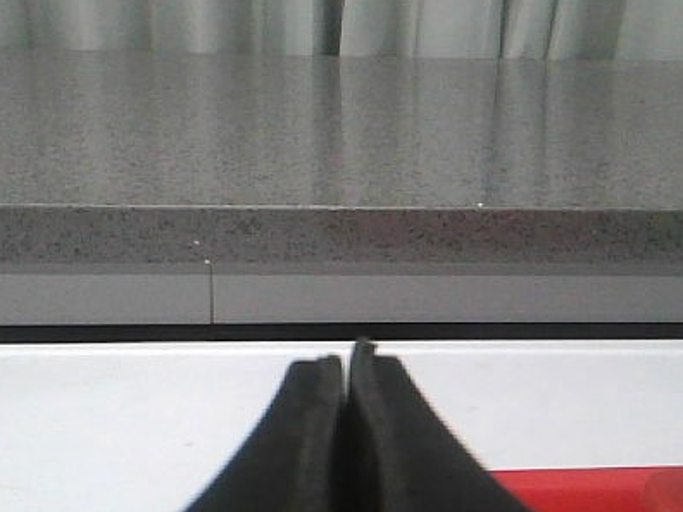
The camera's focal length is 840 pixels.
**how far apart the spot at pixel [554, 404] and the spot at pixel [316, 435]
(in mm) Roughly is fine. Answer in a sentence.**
The distance from the spot at pixel [554, 404] to the spot at pixel [316, 435] is 448 mm.

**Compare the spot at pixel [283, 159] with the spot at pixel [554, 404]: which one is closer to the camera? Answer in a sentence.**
Of the spot at pixel [283, 159] and the spot at pixel [554, 404], nearest the camera position is the spot at pixel [554, 404].

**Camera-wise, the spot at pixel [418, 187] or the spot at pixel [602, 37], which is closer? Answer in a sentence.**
Comparing how far the spot at pixel [418, 187] and the spot at pixel [602, 37] are from the camera, the nearer is the spot at pixel [418, 187].

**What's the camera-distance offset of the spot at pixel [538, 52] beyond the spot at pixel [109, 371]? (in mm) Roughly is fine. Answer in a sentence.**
The camera's distance to the spot at pixel [538, 52] is greater than its distance to the spot at pixel [109, 371] by 675 mm.

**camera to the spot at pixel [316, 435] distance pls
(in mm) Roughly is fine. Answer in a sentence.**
From the viewpoint of this photo, the spot at pixel [316, 435] is 93 mm away.

